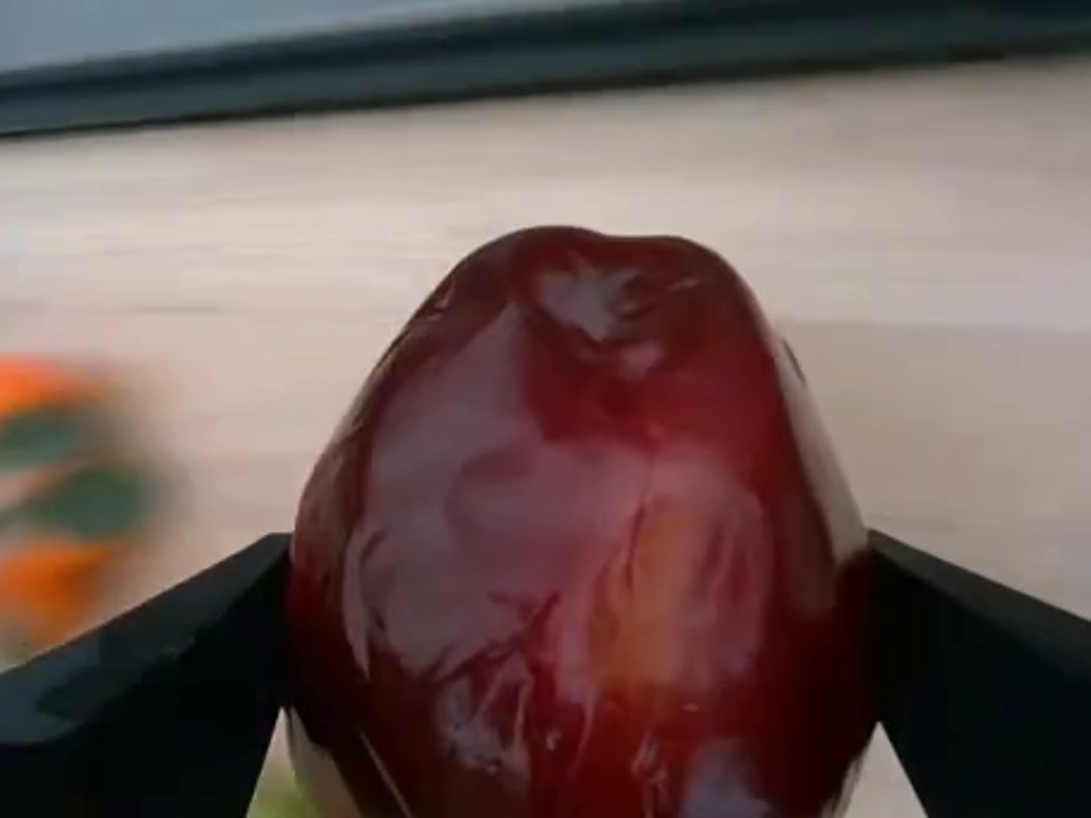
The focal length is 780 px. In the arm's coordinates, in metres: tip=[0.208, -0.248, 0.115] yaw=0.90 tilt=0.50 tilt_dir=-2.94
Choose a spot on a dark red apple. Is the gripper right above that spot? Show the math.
Dark red apple: pixel (574, 605)
Where the gripper would land: (564, 561)
Error right in the picture ~ 0.012 m
Error up in the picture ~ 0.004 m
Picture right, in the arm's axes = (cos(yaw), sin(yaw)) = (cos(0.90), sin(0.90)) = (0.622, 0.783)
Picture up, in the arm's axes = (-sin(yaw), cos(yaw)) = (-0.783, 0.622)
Move = error right * picture right + error up * picture up = 0.012 * (0.622, 0.783) + 0.004 * (-0.783, 0.622) = (0.004, 0.012) m
New position = tip + move = (0.208, -0.248) + (0.004, 0.012) = (0.212, -0.236) m
Distance to move = sqrt(0.004**2 + 0.012**2) = 0.013 m
Lined up (within 0.02 m)? 0.013 < 0.02, so yes
